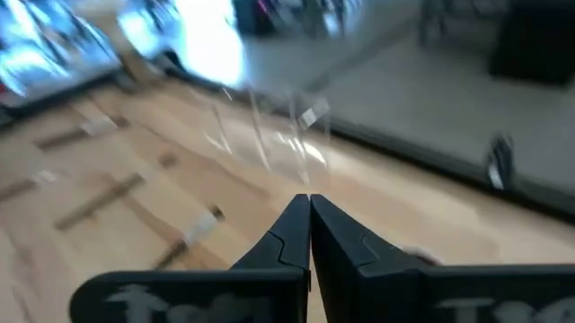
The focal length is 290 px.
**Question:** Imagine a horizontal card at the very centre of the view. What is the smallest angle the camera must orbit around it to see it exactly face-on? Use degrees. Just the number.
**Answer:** 50

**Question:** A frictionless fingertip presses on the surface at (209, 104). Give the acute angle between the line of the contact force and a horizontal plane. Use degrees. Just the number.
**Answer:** 90

